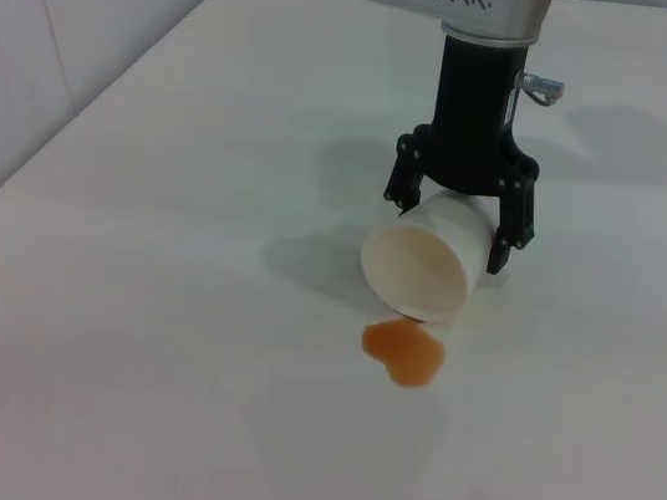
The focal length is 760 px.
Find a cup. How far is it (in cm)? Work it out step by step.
Location: (421, 265)
Edge pixels: (377, 295), (492, 231)
Size in pixels = √((492 − 377)² + (295 − 231)²) = 132 px
Real size ≈ 8.4 cm
Distance from the camera = focal length × real size / size in pixels = 760 × 8.4 / 132 = 48.4 cm
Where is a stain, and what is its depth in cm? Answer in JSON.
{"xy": [406, 353], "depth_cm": 46.3}
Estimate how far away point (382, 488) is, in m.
0.391
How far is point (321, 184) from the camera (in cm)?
59.8
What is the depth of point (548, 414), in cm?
43.1
